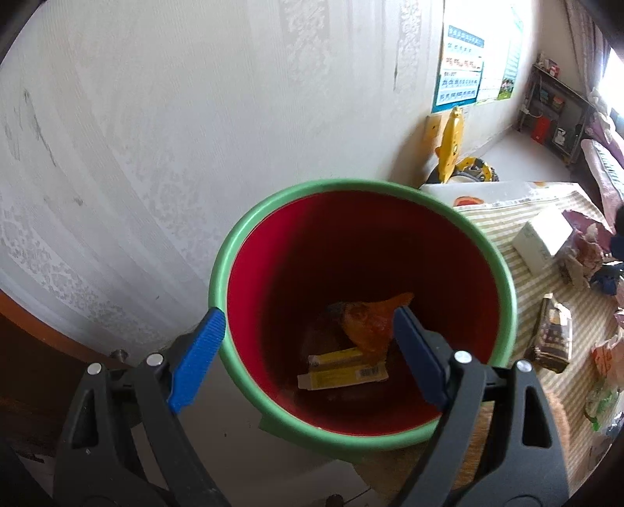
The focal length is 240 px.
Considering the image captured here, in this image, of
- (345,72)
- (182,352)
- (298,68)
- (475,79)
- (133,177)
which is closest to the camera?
(182,352)

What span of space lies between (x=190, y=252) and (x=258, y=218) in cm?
24.8

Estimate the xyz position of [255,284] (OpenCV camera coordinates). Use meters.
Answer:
(-0.055, 0.039, 0.230)

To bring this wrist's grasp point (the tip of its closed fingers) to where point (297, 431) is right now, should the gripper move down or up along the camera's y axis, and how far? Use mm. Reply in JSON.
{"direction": "down", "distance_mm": 73}

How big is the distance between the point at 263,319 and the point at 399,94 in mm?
516

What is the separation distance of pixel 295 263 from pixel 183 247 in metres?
0.22

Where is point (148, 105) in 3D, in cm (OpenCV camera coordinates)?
(-19.1, -16.5, 19.8)

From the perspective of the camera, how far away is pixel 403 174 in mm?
664

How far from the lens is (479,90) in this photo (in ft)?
2.05

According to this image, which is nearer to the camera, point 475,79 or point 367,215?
point 367,215

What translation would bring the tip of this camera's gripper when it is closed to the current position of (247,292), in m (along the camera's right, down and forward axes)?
(-0.058, 0.008, 0.081)

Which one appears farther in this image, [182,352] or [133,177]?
[133,177]

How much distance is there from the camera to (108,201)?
0.769 feet

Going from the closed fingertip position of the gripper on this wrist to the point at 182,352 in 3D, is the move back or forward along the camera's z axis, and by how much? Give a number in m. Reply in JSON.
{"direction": "back", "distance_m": 0.059}

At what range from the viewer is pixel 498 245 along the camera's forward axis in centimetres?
21.0

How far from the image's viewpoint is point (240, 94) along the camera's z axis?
0.863 ft

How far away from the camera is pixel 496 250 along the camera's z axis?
0.17 m

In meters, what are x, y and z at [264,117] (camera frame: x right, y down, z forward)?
(-0.068, -0.186, 0.311)

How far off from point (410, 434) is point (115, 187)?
0.39 metres

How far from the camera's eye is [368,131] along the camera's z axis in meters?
0.46

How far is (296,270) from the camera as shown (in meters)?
0.29

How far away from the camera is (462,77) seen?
507 mm

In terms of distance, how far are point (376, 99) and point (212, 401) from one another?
77.8cm

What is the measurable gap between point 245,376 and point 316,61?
1.290 feet

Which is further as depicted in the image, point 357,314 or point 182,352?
point 357,314

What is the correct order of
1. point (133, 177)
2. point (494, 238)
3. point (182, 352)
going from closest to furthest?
1. point (182, 352)
2. point (494, 238)
3. point (133, 177)

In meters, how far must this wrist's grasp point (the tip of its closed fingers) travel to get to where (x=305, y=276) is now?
0.17
